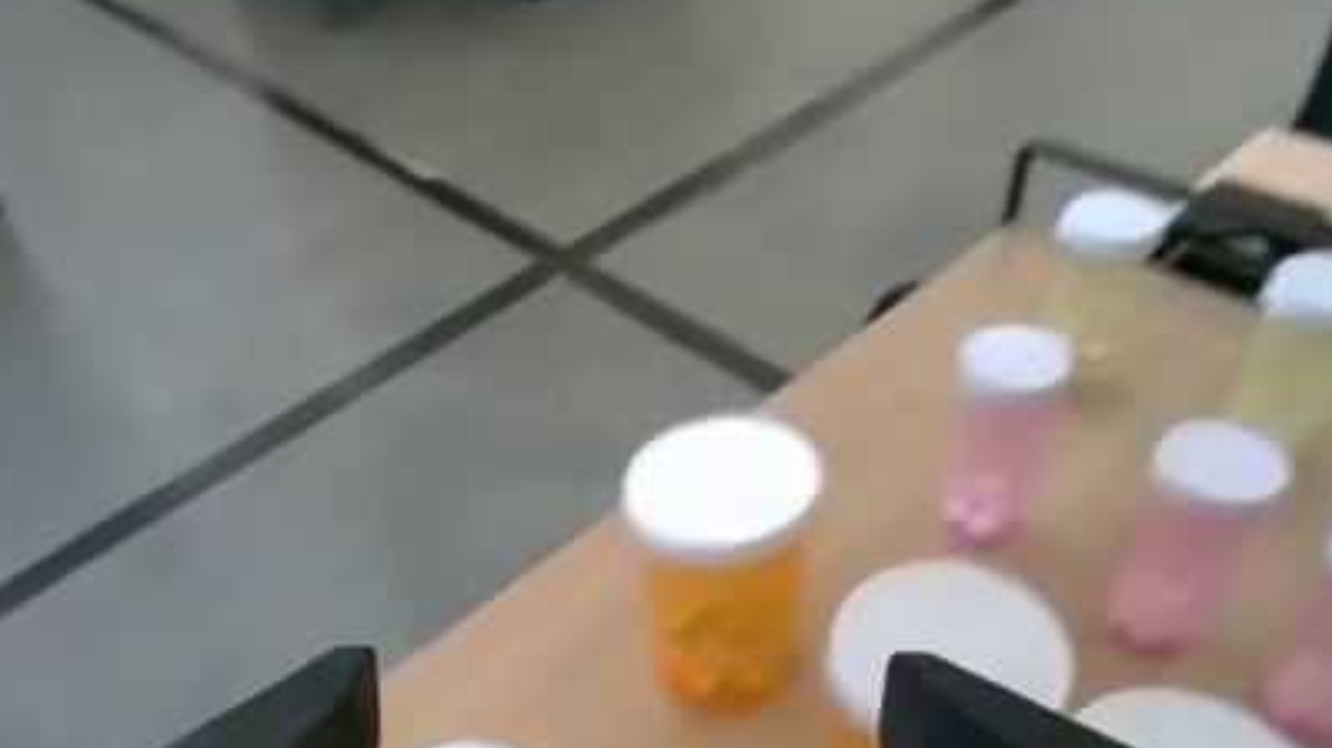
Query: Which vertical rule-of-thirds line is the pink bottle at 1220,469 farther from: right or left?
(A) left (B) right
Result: (A)
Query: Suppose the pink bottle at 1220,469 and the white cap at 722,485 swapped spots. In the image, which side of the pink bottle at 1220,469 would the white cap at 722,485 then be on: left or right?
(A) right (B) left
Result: (A)
